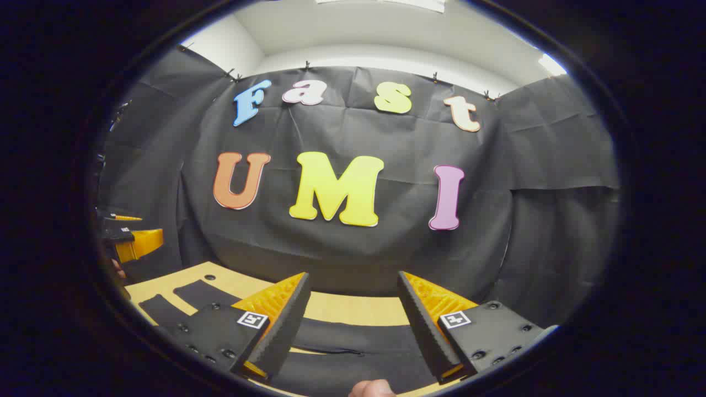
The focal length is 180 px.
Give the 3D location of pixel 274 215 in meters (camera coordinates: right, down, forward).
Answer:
(-0.315, 0.056, 0.651)

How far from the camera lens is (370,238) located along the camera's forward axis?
65.1cm

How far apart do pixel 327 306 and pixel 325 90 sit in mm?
1084

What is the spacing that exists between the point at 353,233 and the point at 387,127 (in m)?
0.518

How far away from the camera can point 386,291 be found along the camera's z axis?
0.683m

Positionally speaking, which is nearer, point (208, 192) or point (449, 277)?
point (208, 192)

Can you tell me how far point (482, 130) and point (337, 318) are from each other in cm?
117.6

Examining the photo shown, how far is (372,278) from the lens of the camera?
673mm

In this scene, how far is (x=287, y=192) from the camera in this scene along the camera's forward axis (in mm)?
661

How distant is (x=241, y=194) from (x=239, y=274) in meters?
0.440

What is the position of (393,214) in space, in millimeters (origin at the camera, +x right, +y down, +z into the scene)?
(150, 52, 662)

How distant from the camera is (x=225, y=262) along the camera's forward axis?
0.584 meters

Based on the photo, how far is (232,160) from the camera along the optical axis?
0.615 m

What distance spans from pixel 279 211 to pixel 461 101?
113.1cm

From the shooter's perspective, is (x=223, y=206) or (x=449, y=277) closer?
(x=223, y=206)

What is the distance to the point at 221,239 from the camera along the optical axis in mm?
581

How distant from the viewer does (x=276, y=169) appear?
661 millimetres

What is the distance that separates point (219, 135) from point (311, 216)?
62.1 cm

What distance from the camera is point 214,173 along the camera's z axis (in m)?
0.577

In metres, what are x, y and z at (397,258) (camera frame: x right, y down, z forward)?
(0.175, 0.254, 0.667)
